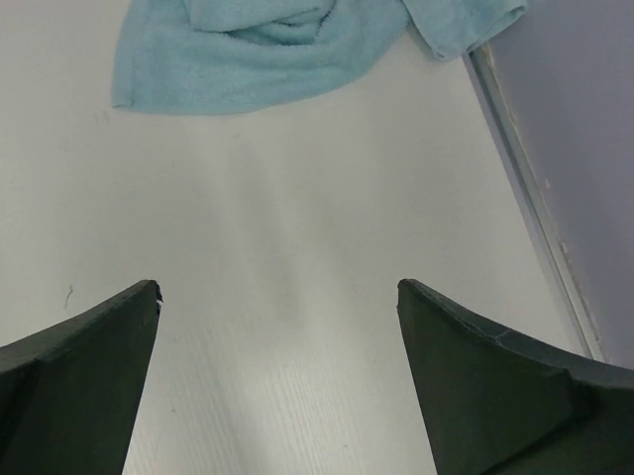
How far is the spot at pixel (421,352) from me, looking through this camera?
(A) 376 mm
(B) 128 mm
(C) 219 mm
B
What's the range from the camera to the spot at pixel (351,120)?
(A) 178 mm
(B) 363 mm
B
distance from camera to the spot at pixel (60,228)?
(A) 304 mm
(B) 175 mm
A
Does the camera see the spot at pixel (94,363) from a shorter distance than the spot at pixel (577,43)?
(A) Yes
(B) No
A
